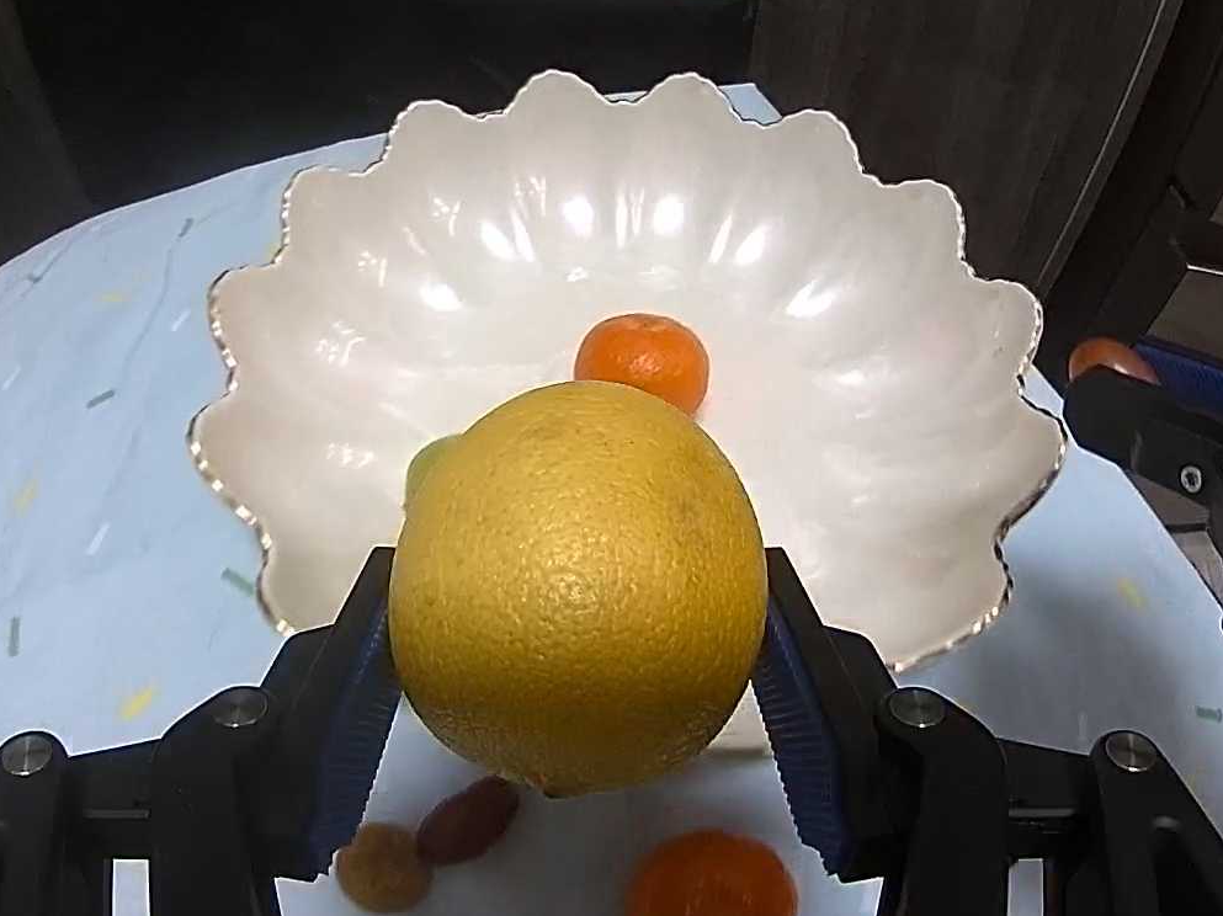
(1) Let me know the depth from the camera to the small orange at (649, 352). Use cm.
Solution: 25.2 centimeters
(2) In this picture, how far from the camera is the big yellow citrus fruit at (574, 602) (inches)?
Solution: 3.2 inches
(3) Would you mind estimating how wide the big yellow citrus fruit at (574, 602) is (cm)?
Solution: 4.8 centimeters
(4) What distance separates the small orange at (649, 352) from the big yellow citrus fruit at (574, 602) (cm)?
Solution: 17.5 centimeters
